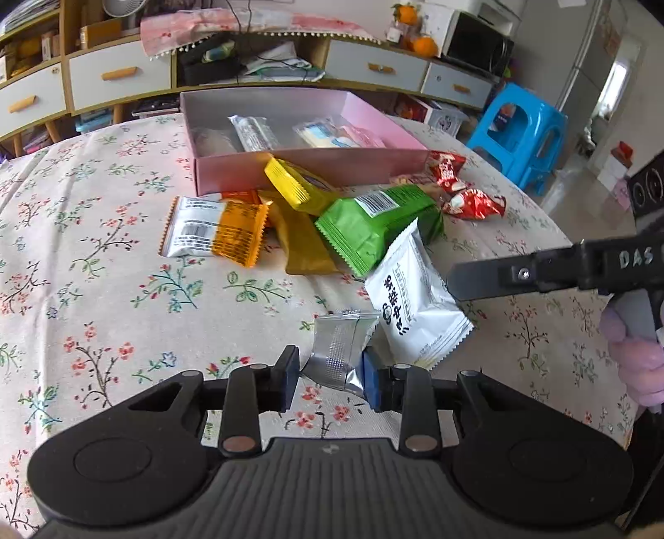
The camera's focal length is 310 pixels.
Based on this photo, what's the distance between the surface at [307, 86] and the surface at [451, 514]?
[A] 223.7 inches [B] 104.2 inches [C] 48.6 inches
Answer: C
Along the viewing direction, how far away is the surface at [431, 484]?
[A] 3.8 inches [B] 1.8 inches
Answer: B
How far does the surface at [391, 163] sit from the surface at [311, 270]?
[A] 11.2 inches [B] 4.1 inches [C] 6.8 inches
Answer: C
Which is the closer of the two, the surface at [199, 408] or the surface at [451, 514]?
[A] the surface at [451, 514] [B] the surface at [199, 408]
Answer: A
